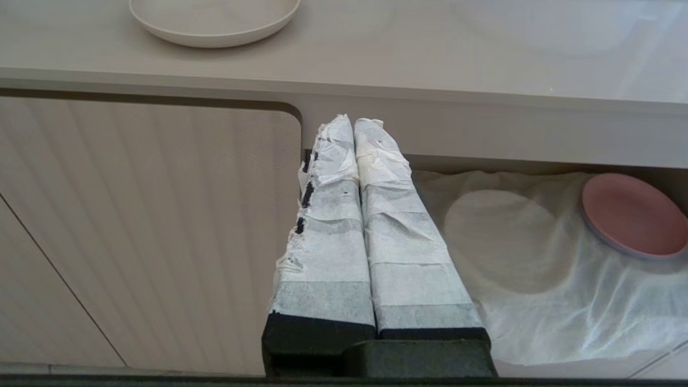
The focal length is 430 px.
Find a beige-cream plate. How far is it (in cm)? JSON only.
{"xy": [215, 2], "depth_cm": 53.5}
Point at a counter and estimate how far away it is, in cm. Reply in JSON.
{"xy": [485, 49], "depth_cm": 49.3}
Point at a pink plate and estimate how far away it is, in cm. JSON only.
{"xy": [635, 215], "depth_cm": 85.1}
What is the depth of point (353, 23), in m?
0.523
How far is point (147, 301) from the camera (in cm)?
76.2
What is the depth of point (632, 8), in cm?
59.2
